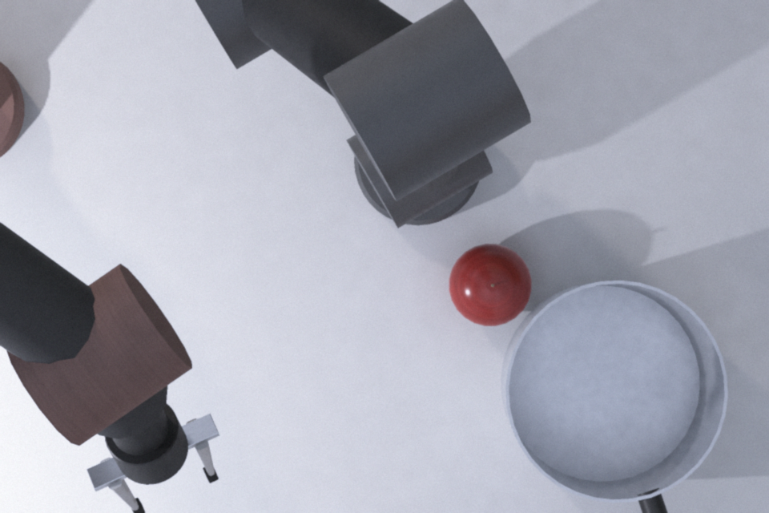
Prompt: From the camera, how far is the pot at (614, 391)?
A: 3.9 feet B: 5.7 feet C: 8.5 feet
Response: B

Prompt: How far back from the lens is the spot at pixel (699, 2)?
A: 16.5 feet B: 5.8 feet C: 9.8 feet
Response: B

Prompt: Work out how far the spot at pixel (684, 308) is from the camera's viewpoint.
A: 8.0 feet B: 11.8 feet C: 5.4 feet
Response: C

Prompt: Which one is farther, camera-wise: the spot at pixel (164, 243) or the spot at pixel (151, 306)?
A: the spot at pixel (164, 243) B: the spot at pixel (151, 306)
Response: A

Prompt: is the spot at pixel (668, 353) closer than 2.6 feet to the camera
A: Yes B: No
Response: B

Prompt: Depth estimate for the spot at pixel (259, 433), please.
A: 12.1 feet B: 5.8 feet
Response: B

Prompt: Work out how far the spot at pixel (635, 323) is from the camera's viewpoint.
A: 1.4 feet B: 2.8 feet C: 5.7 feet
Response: C

